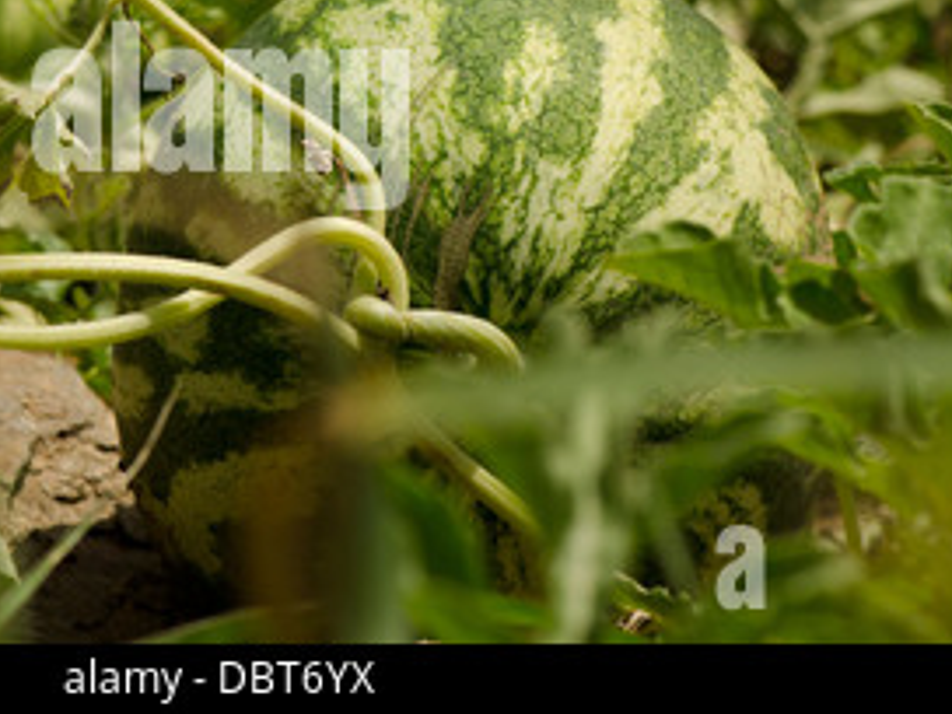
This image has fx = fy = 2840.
1. distance from the watermelon vine stem near (159, 12) to the watermelon near (477, 204)?
They're about 131 mm apart.
2. Tell me the distance from the viewpoint to the plant stem near (43, 267).
Close to 945 mm.
3. Work out how far the watermelon vine stem near (159, 12) is from the camera's viewpoint.
Somewhere near 992 mm.
